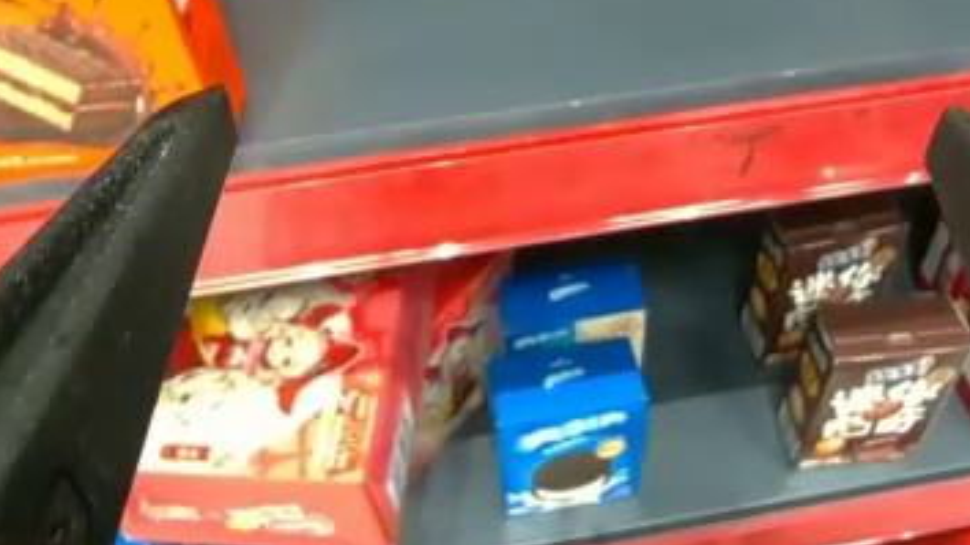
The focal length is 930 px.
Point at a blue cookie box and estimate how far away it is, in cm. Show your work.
Position in the image: (568, 390)
Edges: (498, 436), (645, 415)
Span in the image = √((645 - 498)² + (436 - 415)²) = 148 px
Physical span ≈ 9.1 cm
Depth = focal length × physical span / span in the image = 930 × 9.1 / 148 = 57.2 cm
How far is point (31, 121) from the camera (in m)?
0.285
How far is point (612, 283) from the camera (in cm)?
60.9
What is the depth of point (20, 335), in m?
0.087
